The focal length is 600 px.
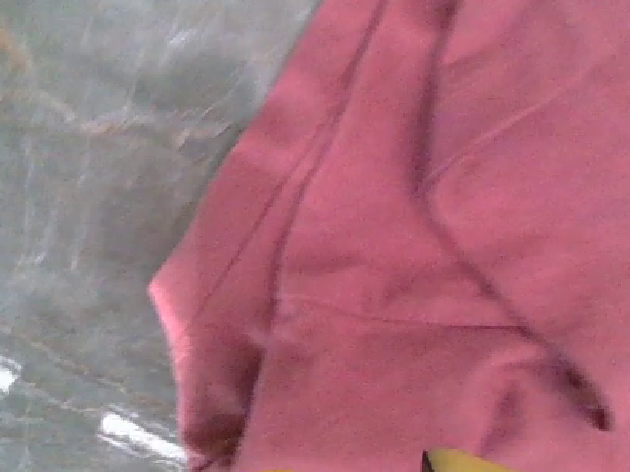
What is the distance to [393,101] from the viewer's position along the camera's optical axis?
6.64 inches

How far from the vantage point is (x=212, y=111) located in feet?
0.528

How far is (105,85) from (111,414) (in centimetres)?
9.0

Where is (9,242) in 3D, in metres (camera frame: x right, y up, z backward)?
(-0.078, -0.002, -0.158)

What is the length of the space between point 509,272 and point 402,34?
7.8 centimetres

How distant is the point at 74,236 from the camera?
0.528ft

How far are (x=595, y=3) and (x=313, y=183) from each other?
0.098 metres

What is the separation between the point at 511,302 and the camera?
0.183 meters

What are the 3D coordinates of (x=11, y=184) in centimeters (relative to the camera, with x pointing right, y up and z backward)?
(-7.6, 1.3, -15.6)

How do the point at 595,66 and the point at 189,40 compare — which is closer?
the point at 189,40

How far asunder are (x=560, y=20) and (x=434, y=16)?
39mm

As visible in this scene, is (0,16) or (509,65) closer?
(0,16)

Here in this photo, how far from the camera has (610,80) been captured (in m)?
0.179

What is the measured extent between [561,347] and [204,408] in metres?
0.109

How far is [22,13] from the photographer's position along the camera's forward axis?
14.9 centimetres

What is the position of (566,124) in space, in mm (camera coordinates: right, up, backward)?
(76, 34, -180)

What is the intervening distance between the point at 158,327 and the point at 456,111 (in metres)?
0.104

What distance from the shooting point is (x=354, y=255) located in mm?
175

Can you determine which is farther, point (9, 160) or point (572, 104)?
point (572, 104)

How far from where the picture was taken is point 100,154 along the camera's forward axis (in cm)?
15.8

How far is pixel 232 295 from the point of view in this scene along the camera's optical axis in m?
0.170
